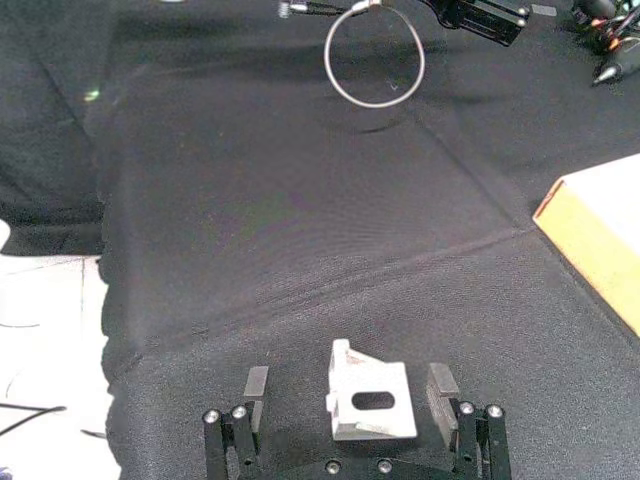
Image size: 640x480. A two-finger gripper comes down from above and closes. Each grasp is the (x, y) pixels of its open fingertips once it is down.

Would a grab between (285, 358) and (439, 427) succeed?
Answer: Yes

